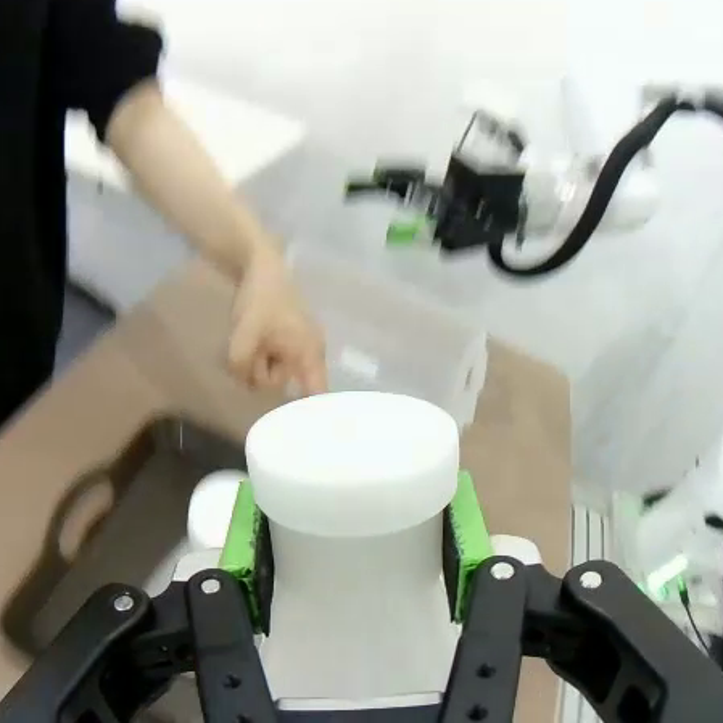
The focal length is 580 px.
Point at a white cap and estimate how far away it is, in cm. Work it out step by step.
Location: (343, 464)
Edges: (248, 464), (458, 464)
Size in the image = 458 - 248 = 210 px
True size: about 4.6 cm
Depth = focal length * true size / size in the image = 580 * 4.6 / 210 = 12.7 cm
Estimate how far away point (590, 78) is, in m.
0.54
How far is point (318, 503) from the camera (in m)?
0.12
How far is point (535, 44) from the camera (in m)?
1.19
